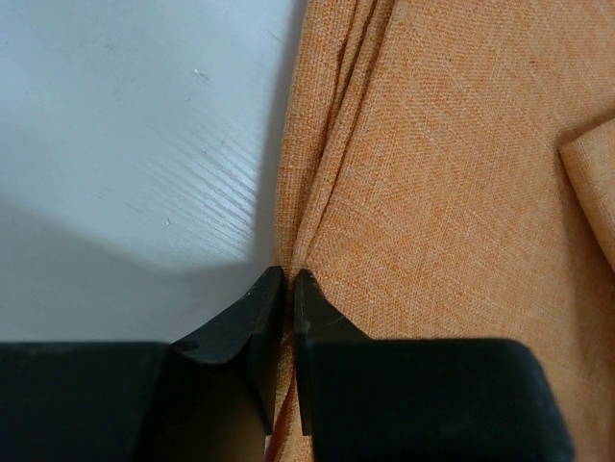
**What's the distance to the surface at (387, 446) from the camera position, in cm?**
Around 2.9cm

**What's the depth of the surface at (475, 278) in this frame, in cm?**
Around 20.3cm

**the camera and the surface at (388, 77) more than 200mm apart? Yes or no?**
No

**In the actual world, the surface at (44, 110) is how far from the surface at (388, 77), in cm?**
Around 12.5cm

